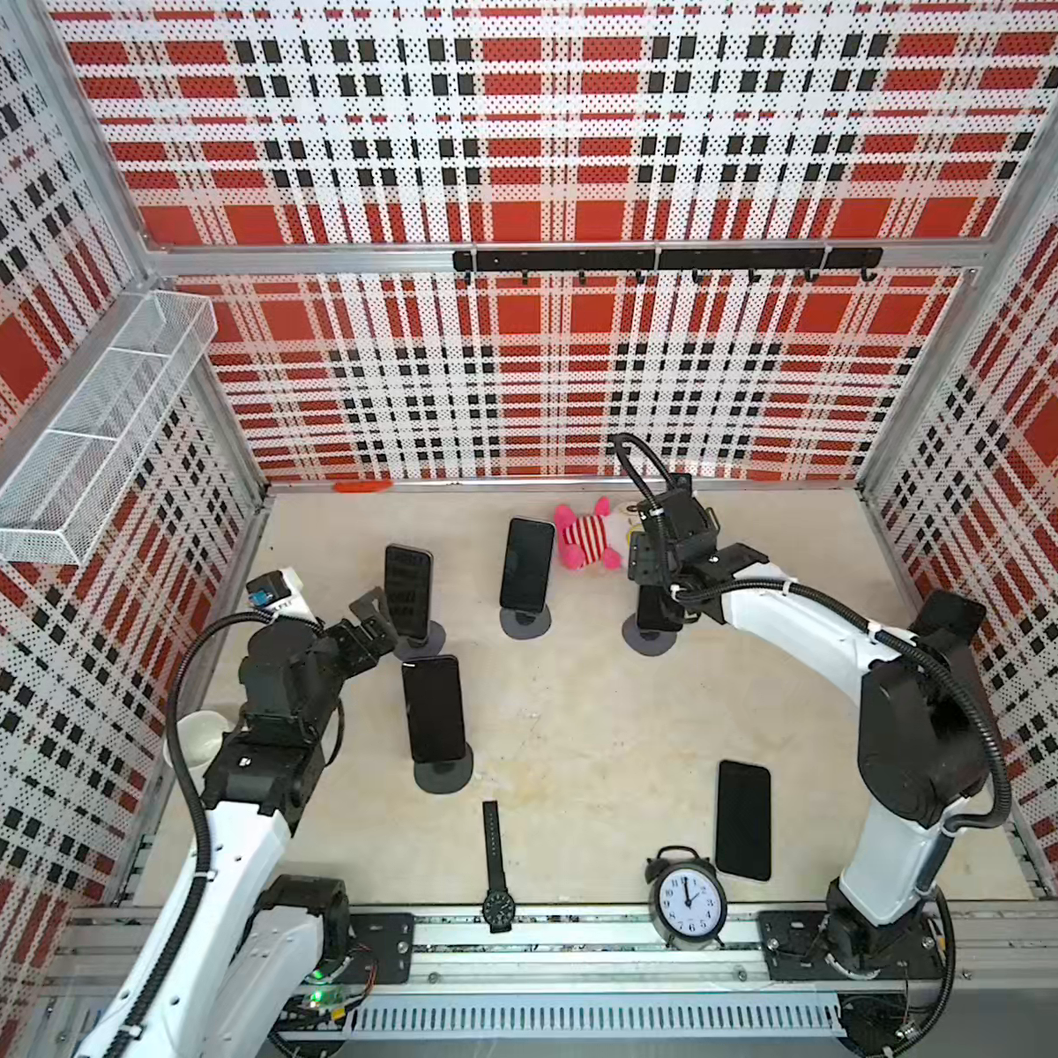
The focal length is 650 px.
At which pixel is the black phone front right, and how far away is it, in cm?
(742, 847), 81.4 cm
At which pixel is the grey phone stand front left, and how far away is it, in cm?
(432, 775), 88.3 cm
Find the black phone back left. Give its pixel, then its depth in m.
(409, 570), 0.924 m
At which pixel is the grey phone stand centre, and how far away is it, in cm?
(650, 642), 101.8 cm
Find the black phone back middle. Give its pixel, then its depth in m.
(529, 549), 0.946 m
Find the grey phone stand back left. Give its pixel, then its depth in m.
(433, 646), 1.013 m
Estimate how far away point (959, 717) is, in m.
0.515
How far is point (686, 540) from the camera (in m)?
0.720
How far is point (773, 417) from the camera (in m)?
1.183
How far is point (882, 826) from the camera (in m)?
0.567
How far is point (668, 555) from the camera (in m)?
0.721
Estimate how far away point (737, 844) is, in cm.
81.6
